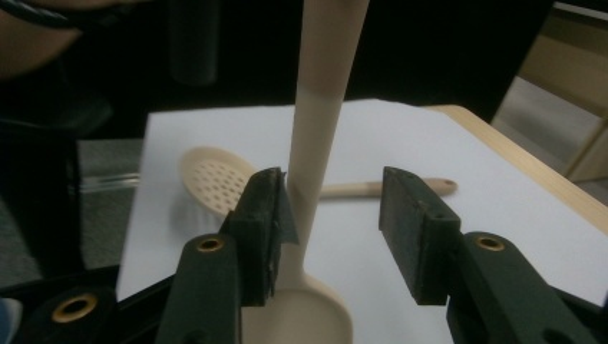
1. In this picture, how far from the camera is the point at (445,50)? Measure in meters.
1.415
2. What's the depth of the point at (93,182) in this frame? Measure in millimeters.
1261
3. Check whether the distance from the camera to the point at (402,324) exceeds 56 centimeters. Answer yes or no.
no
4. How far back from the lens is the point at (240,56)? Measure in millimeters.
1064
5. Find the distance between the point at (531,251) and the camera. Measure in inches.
12.7
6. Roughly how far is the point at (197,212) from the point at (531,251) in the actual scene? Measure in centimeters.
35.4
